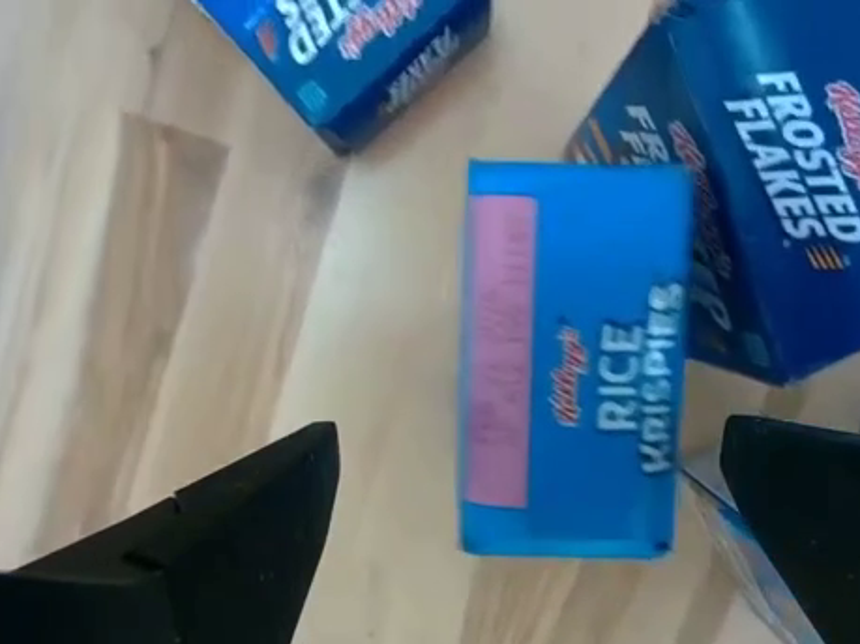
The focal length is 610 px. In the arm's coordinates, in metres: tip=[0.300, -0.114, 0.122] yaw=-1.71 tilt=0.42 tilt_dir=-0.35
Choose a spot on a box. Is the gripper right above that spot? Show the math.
Box: at (574, 300)
Spot straight below the gripper: (529, 448)
Offset right in the picture ≈ 0.005 m
Offset up in the picture ≈ 0.025 m
Picture right, in the arm's axes = (cos(yaw), sin(yaw)) = (cos(-1.71), sin(-1.71)) = (-0.139, -0.990)
Picture up, in the arm's axes = (-sin(yaw), cos(yaw)) = (0.990, -0.139)
Move = offset right · picture right + offset up · picture up = 0.005 · (-0.139, -0.990) + 0.025 · (0.990, -0.139) = (0.024, -0.008) m
Goal = tip + move = (0.300, -0.114) + (0.024, -0.008) = (0.324, -0.122) m
Length of the move = √(0.024² + (-0.008)²) = 0.025 m
Lined up (within 0.02 m)? 0.025 ≥ 0.02, so no
